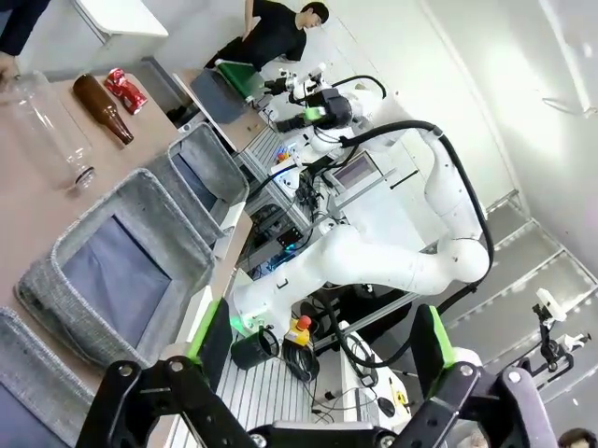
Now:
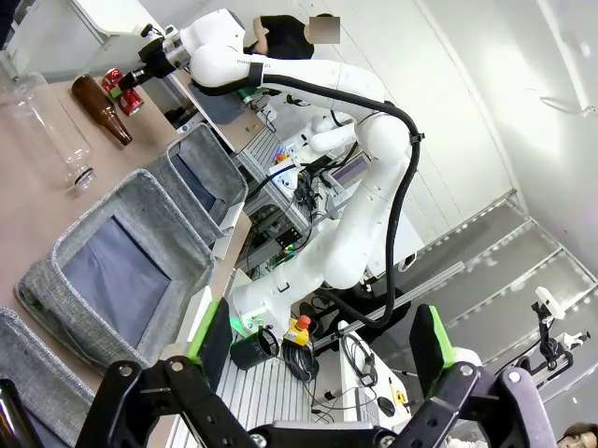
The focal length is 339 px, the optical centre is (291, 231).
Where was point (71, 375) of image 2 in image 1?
[70, 375]
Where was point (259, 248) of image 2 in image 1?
[260, 248]
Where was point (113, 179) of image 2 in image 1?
[114, 178]
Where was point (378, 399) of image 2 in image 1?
[379, 399]
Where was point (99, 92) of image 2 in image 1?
[101, 92]
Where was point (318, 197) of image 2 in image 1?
[319, 197]
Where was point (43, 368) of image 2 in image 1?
[42, 367]
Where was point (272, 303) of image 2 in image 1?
[273, 303]
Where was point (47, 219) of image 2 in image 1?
[47, 218]
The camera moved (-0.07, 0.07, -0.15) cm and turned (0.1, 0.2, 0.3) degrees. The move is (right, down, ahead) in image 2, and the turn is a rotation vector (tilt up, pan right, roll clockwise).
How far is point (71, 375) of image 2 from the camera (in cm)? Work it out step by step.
Match in image 1: (70, 375)
Lens distortion: too large to triangulate
Depth by eye ≈ 24.9 cm
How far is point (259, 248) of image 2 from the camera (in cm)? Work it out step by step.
Match in image 1: (260, 248)
Lens distortion: small
Corrected for the turn = (260, 248) rotated by (-0.1, -0.2, -0.3) degrees = (259, 249)
Shift in y = 249 - 248 = 1 px, too small to triangulate
Depth by eye ≈ 135.0 cm
